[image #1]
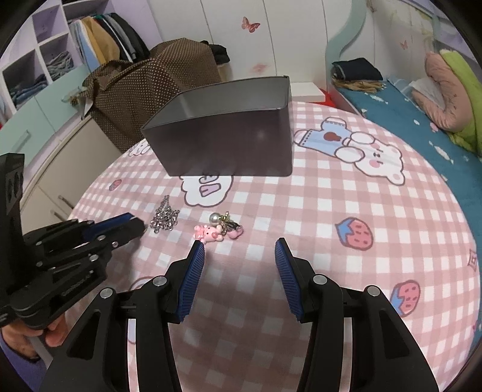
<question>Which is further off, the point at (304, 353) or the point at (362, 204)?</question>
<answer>The point at (362, 204)</answer>
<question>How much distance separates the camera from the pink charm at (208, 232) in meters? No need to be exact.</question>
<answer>0.14 m</answer>
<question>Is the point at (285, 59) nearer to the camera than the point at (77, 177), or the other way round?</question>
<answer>The point at (77, 177)</answer>
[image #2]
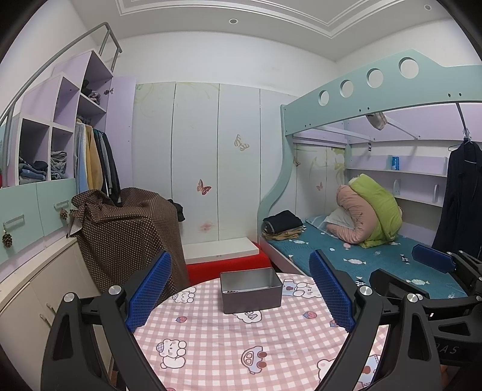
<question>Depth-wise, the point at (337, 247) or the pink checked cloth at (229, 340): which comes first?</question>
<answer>The pink checked cloth at (229, 340)</answer>
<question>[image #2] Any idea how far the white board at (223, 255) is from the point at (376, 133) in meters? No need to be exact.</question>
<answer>1.97 m</answer>
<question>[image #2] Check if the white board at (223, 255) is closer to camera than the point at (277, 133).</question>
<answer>Yes</answer>
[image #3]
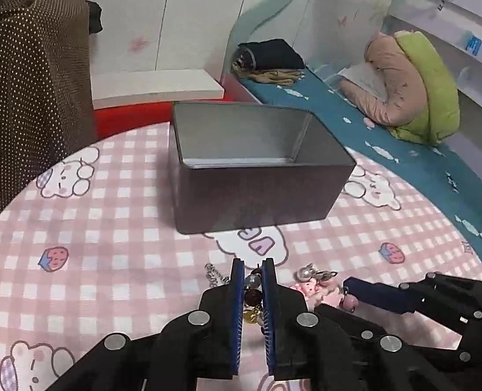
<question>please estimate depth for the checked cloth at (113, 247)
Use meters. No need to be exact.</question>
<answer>0.19 m</answer>
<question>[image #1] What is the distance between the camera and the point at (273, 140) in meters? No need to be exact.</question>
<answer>0.14 m</answer>
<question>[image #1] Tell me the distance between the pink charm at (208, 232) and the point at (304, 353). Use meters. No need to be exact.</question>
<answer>0.11 m</answer>
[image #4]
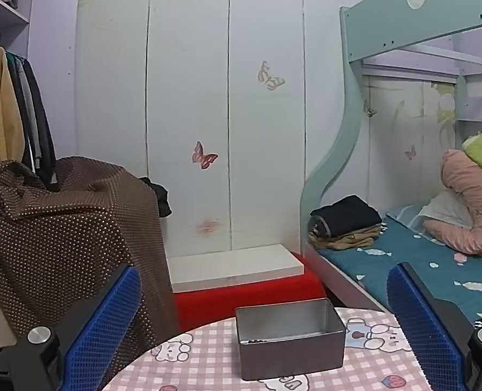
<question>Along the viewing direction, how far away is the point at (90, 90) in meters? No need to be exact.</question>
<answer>1.46 m</answer>
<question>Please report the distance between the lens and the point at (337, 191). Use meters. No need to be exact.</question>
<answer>1.81 m</answer>
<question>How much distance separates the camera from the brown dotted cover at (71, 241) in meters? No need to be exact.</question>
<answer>0.82 m</answer>
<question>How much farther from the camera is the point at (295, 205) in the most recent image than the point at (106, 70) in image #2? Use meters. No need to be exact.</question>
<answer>0.86 m</answer>
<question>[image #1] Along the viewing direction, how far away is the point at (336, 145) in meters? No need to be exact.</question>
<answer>0.18 m</answer>
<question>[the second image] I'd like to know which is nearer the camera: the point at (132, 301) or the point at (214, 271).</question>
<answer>The point at (132, 301)</answer>
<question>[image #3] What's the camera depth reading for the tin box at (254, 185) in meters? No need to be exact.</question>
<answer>0.19 m</answer>
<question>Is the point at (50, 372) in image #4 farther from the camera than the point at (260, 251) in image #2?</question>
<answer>No</answer>
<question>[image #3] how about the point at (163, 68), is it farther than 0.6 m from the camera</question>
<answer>Yes</answer>
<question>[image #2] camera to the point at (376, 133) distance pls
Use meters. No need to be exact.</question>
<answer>1.52 m</answer>
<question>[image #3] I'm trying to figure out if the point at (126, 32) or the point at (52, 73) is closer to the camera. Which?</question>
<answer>The point at (52, 73)</answer>
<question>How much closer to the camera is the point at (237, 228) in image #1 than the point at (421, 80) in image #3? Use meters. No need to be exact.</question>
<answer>0.93 m</answer>
